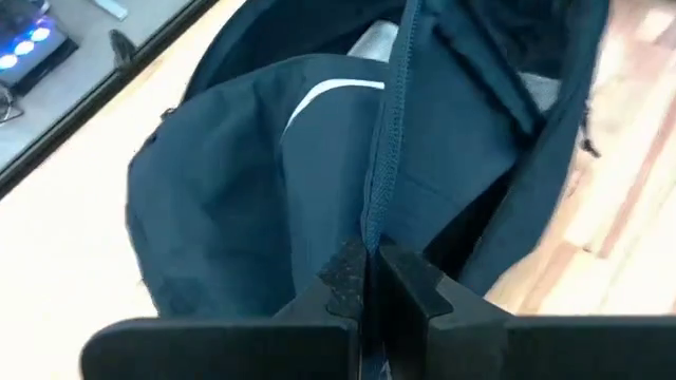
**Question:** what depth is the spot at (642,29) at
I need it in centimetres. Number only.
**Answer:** 38.6

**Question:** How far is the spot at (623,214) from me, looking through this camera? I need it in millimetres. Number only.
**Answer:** 312

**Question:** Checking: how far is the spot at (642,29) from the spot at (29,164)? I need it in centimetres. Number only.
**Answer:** 79.8

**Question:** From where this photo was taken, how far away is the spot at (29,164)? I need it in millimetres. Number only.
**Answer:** 474

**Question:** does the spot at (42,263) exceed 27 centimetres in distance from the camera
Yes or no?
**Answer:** Yes

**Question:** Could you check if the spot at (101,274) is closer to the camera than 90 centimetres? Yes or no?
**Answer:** Yes

